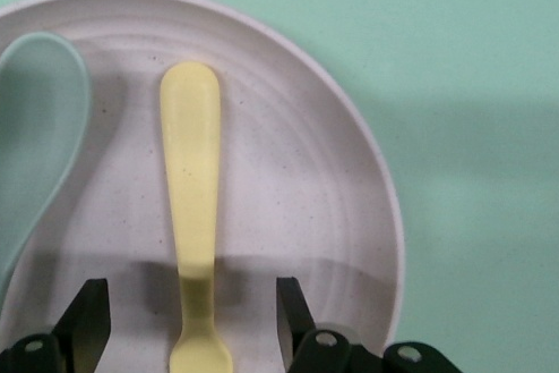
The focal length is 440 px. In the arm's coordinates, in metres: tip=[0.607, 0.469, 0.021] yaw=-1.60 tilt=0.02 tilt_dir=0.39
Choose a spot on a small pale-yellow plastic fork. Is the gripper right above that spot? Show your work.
Small pale-yellow plastic fork: at (201, 366)
Going straight down, the gripper lands at: (192, 296)
Error right in the picture ≈ 0.003 m
Error up in the picture ≈ -0.029 m
Picture right, in the arm's axes = (cos(yaw), sin(yaw)) = (cos(-1.60), sin(-1.60)) = (-0.029, -1.000)
Picture up, in the arm's axes = (-sin(yaw), cos(yaw)) = (1.000, -0.029)
Move = error right * picture right + error up * picture up = 0.003 * (-0.029, -1.000) + (-0.029) * (1.000, -0.029) = (-0.029, -0.002) m
Target = tip + move = (0.607, 0.469) + (-0.029, -0.002) = (0.578, 0.467) m
Length of the move = sqrt((-0.029)^2 + (-0.002)^2) = 0.029 m
Lined up (within 0.02 m)? 0.029 >= 0.02, so no
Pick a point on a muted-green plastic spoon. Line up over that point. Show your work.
Muted-green plastic spoon: at (39, 109)
Going straight down, the gripper lands at: (192, 296)
Error right in the picture ≈ -0.056 m
Error up in the picture ≈ 0.070 m
Picture right, in the arm's axes = (cos(yaw), sin(yaw)) = (cos(-1.60), sin(-1.60)) = (-0.029, -1.000)
Picture up, in the arm's axes = (-sin(yaw), cos(yaw)) = (1.000, -0.029)
Move = error right * picture right + error up * picture up = -0.056 * (-0.029, -1.000) + 0.070 * (1.000, -0.029) = (0.072, 0.054) m
Target = tip + move = (0.607, 0.469) + (0.072, 0.054) = (0.679, 0.523) m
Length of the move = sqrt(0.072^2 + 0.054^2) = 0.090 m
Lined up to begin with (within 0.02 m)? 0.090 >= 0.02, so no
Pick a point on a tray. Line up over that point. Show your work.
Tray: at (436, 3)
Going straight down, the gripper lands at: (192, 296)
Error right in the picture ≈ 0.096 m
Error up in the picture ≈ 0.110 m
Picture right, in the arm's axes = (cos(yaw), sin(yaw)) = (cos(-1.60), sin(-1.60)) = (-0.029, -1.000)
Picture up, in the arm's axes = (-sin(yaw), cos(yaw)) = (1.000, -0.029)
Move = error right * picture right + error up * picture up = 0.096 * (-0.029, -1.000) + 0.110 * (1.000, -0.029) = (0.107, -0.099) m
Target = tip + move = (0.607, 0.469) + (0.107, -0.099) = (0.714, 0.370) m
Length of the move = sqrt(0.107^2 + (-0.099)^2) = 0.146 m
Lined up to begin with (within 0.02 m)? 0.146 >= 0.02, so no
